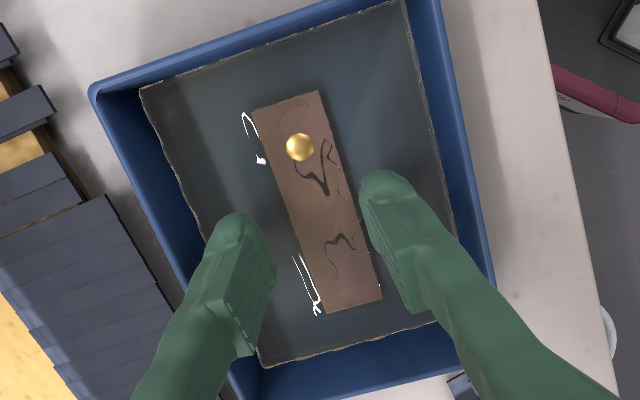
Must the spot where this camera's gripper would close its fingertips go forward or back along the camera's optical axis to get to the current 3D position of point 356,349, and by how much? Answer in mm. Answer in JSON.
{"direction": "forward", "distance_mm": 30}

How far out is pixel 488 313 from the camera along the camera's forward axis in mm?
73

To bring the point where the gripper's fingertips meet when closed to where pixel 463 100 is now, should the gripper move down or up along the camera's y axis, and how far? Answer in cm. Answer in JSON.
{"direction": "up", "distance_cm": 4.6}

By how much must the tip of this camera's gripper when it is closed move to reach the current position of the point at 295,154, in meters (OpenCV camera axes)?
(-0.007, -0.027, 0.004)

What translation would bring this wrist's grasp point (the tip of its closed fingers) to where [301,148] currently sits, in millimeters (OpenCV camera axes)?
(-5, -29, 3)

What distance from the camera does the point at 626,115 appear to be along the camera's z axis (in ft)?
2.12

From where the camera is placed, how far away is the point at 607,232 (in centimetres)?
97.2

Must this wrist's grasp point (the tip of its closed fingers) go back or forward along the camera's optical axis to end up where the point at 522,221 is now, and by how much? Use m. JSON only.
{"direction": "forward", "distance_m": 0.020}

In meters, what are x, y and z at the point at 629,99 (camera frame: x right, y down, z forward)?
(0.496, -0.161, 0.633)

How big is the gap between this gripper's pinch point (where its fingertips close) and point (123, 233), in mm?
73

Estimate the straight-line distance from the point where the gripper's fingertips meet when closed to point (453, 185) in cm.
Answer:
5.0

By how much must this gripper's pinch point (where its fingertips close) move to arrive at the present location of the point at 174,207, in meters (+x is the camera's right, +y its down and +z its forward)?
(-0.049, -0.008, 0.001)

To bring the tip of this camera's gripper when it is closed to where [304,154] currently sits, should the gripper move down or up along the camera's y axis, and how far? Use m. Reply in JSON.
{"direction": "up", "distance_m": 0.027}

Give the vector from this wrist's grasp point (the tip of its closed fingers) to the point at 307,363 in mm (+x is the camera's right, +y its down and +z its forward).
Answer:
(-4, 58, 31)

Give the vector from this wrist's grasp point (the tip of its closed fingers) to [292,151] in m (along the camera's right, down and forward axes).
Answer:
(-0.008, -0.028, 0.003)

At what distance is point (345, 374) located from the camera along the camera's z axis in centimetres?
15.4

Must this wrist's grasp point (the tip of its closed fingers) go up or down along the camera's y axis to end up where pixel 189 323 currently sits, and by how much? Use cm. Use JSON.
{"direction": "down", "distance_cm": 2.0}
